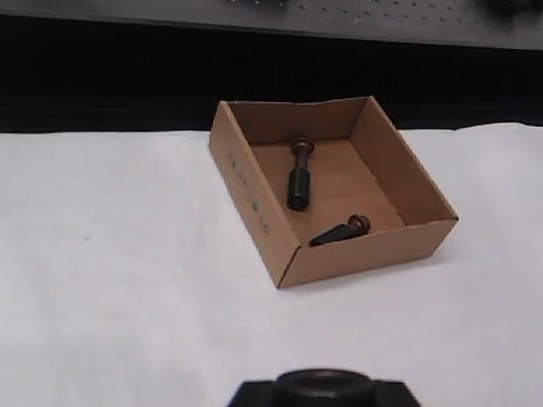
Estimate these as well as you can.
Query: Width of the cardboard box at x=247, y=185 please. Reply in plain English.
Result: roughly 15.8 centimetres
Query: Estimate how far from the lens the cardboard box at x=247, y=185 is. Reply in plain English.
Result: 47.4 centimetres or so.
